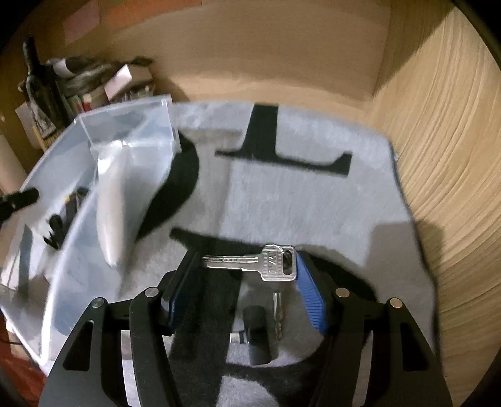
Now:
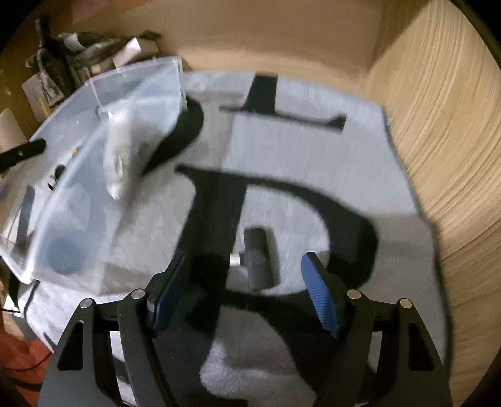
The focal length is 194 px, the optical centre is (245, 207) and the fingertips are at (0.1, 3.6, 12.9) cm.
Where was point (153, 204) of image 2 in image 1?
[150, 273]
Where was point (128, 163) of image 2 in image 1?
[122, 220]
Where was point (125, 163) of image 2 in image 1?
[119, 220]
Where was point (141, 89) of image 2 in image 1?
[132, 129]
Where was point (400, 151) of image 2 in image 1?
[407, 193]
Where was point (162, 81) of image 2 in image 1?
[153, 123]
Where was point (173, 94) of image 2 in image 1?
[165, 137]
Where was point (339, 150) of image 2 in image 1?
[345, 198]
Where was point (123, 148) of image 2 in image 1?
[116, 199]
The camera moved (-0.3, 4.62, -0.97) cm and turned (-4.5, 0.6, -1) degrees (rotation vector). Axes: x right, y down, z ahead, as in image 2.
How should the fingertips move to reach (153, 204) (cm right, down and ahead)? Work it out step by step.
Match in image 1: (150, 273)
Lens distortion: too large to triangulate
Depth by eye ~ 16.0 cm
Right of the camera ~ -8.3 cm
Down from the camera ~ -0.2 cm
Offset = (right, down, depth) - fingertips = (-8.3, -0.2, 16.0) - (0.1, 3.6, 12.9) = (-8.4, -3.8, 3.1) cm
Between the fingers? no
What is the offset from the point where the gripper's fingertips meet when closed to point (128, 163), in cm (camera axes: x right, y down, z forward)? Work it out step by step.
Match in image 1: (122, 220)
Lens distortion: too large to triangulate
Depth by eye ~ 15.8 cm
Right of the camera ~ -11.2 cm
Down from the camera ~ -4.2 cm
Offset = (right, down, depth) - fingertips = (-11.2, -4.2, 15.8) - (0.1, 3.6, 12.9) = (-11.3, -7.8, 2.9) cm
Between the fingers? no
